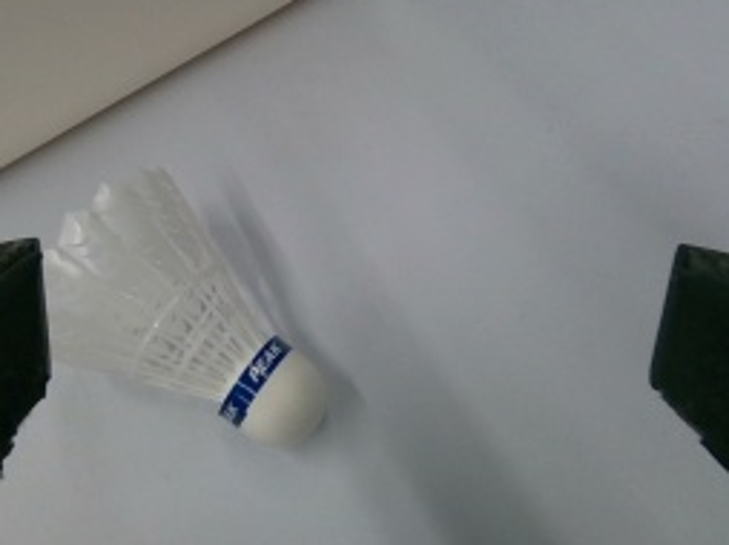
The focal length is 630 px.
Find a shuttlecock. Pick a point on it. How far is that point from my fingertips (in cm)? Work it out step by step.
Where the fingertips would meet: at (335, 260), depth ≈ 11.2 cm
Shuttlecock: at (182, 311), depth ≈ 17.5 cm
Ahead = object depth - fingertip depth = 17.5 - 11.2 = 6.3 cm
Right of the fingertips ≈ -3.8 cm
Down from the fingertips ≈ 1.9 cm
Distance = √(ahead² + right² + down²) = √(6.3² + (-3.8)² + 1.9²) = 7.6 cm
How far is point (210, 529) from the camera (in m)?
0.168
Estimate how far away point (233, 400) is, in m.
0.165
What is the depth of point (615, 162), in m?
0.189
